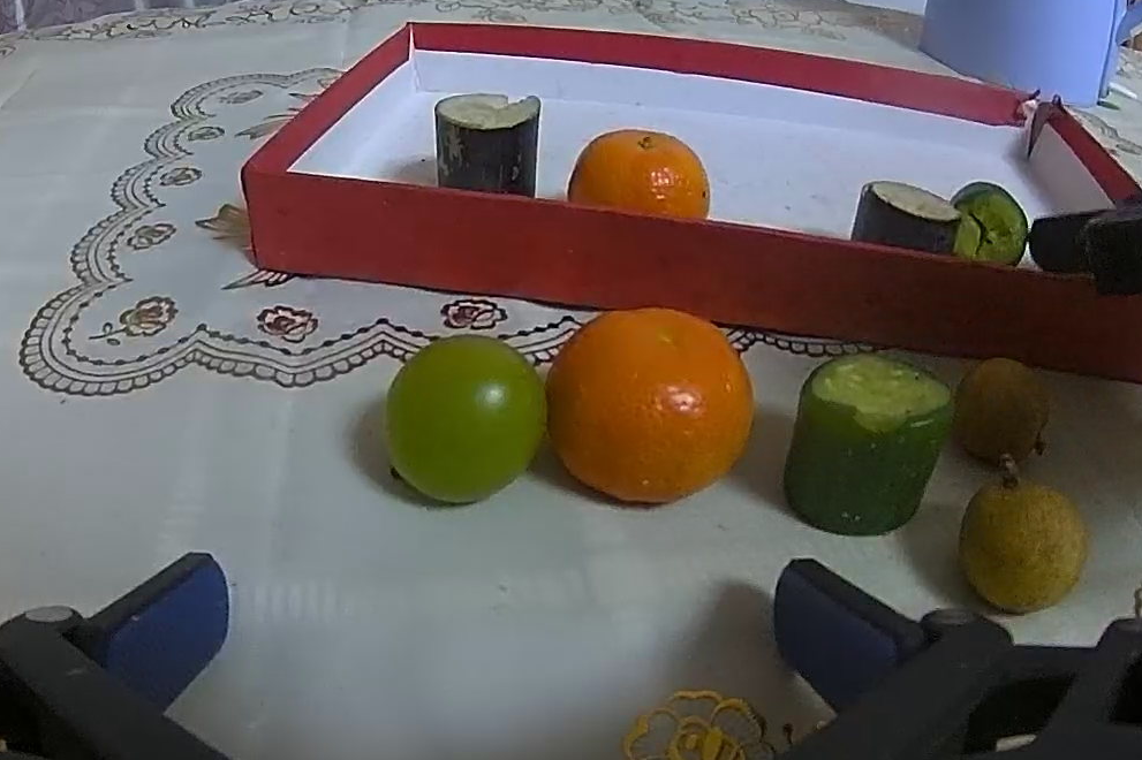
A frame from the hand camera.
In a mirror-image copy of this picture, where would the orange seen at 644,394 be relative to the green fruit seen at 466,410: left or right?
Left
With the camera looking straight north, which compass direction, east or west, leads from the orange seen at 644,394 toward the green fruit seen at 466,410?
West
